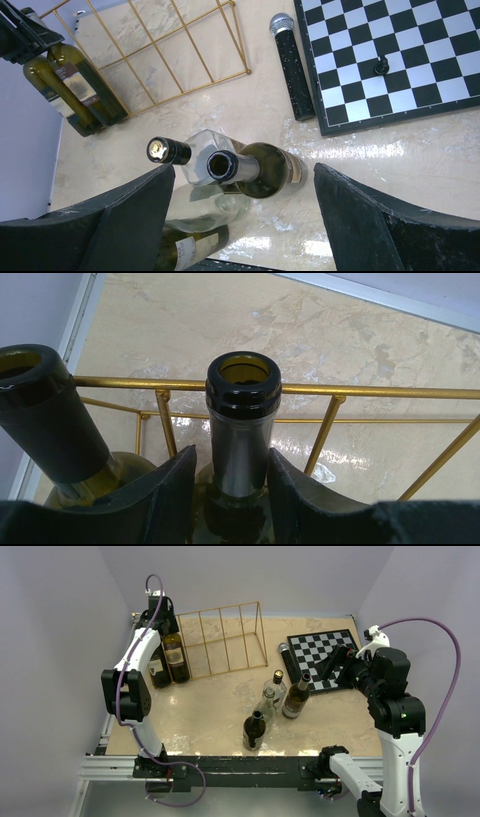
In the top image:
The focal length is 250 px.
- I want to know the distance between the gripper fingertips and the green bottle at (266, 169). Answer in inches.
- Approx. 5.9 inches.
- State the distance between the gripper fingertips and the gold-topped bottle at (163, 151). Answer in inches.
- Approx. 5.6 inches.
